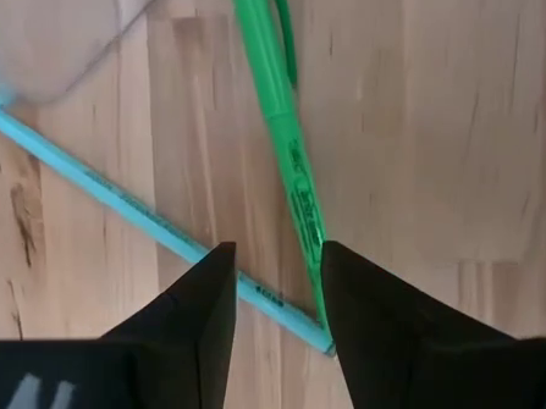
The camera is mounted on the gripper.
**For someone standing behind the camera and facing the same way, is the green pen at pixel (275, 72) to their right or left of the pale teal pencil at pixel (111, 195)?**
right

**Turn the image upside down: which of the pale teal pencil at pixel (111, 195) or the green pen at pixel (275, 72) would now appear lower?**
the green pen

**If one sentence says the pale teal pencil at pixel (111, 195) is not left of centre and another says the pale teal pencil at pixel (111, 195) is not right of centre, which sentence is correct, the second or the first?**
the second

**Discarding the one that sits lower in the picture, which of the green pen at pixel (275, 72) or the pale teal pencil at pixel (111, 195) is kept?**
the green pen

